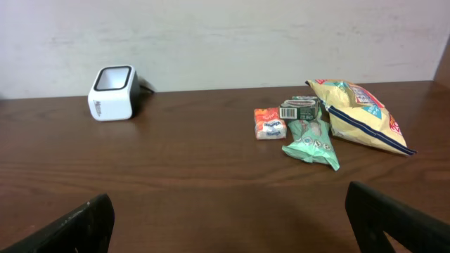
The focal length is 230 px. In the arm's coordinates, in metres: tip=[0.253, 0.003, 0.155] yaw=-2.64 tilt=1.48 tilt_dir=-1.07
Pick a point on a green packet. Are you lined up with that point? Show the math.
Green packet: at (310, 148)
Spot straight below the gripper: below the picture
Error right in the picture ≈ 0.125 m
Error up in the picture ≈ 0.212 m
Picture right, in the arm's axes = (cos(yaw), sin(yaw)) = (cos(-2.64), sin(-2.64)) = (-0.877, -0.481)
Picture up, in the arm's axes = (-sin(yaw), cos(yaw)) = (0.481, -0.877)
Move = error right × picture right + error up × picture up = 0.125 × (-0.877, -0.481) + 0.212 × (0.481, -0.877) = (-0.008, -0.246) m
Target = tip + move = (0.253, 0.003) + (-0.008, -0.246) = (0.245, -0.243) m
Length of the move = √((-0.008)² + (-0.246)²) = 0.246 m
Lined up (within 0.02 m)? 0.246 ≥ 0.02, so no
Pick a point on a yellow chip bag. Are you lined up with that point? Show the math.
Yellow chip bag: at (363, 122)
Spot straight below the gripper: below the picture
Error right in the picture ≈ 0.211 m
Error up in the picture ≈ 0.239 m
Picture right, in the arm's axes = (cos(yaw), sin(yaw)) = (cos(-2.64), sin(-2.64)) = (-0.877, -0.481)
Picture up, in the arm's axes = (-sin(yaw), cos(yaw)) = (0.481, -0.877)
Move = error right × picture right + error up × picture up = 0.211 × (-0.877, -0.481) + 0.239 × (0.481, -0.877) = (-0.070, -0.311) m
Target = tip + move = (0.253, 0.003) + (-0.070, -0.311) = (0.183, -0.308) m
Length of the move = √((-0.070)² + (-0.311)²) = 0.319 m
Lined up (within 0.02 m)? 0.319 ≥ 0.02, so no
